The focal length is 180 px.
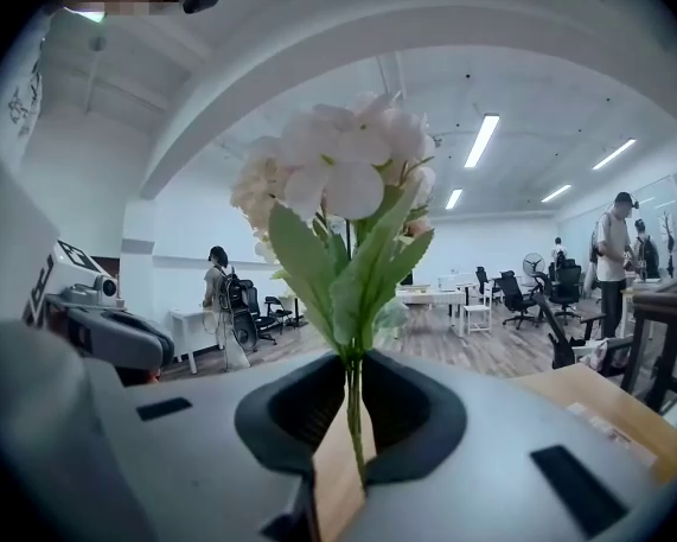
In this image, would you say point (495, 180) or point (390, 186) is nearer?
point (390, 186)

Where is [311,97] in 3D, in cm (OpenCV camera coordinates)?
(-42.4, -234.6, 182.9)

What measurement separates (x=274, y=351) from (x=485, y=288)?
3700 mm

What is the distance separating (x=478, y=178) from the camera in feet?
12.021

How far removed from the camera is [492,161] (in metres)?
2.864

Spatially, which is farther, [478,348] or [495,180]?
[495,180]

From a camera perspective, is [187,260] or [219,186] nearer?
[187,260]

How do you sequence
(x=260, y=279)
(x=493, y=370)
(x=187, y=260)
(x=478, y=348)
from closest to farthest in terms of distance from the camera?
(x=493, y=370) < (x=478, y=348) < (x=187, y=260) < (x=260, y=279)

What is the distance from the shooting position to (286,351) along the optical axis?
265.9 centimetres

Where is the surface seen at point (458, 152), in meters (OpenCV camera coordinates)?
(2.531, -2.538, 2.873)

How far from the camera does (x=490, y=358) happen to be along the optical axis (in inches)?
62.73

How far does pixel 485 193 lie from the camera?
4.246m

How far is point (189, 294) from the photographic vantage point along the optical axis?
224.1cm

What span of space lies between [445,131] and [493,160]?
1.733 m

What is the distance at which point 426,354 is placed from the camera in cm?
213.5

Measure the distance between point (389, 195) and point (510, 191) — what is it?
274.82 inches

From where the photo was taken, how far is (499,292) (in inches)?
160.28

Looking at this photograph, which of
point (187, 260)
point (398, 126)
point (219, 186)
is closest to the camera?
point (398, 126)

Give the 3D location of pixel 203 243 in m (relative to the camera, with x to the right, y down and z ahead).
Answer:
(-2.116, -0.399, 2.445)

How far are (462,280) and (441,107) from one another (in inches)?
152.48

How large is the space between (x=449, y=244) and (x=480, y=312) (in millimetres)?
2381

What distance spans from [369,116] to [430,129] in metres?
3.713

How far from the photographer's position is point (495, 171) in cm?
318.1
